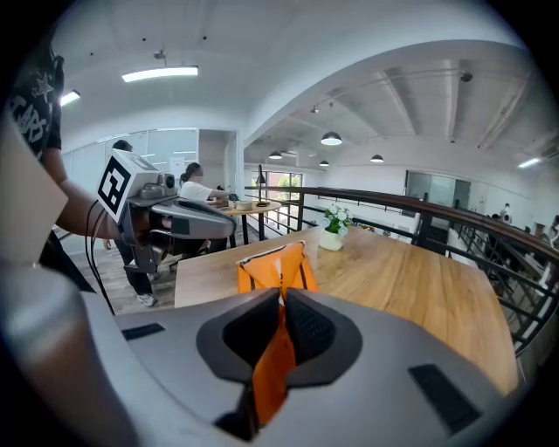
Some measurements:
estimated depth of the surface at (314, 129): 185.4 in
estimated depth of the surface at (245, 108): 101.7 in
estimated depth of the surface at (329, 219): 19.5 in
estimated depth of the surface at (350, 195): 41.8 in
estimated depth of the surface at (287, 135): 215.2 in
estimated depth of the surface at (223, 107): 93.0 in
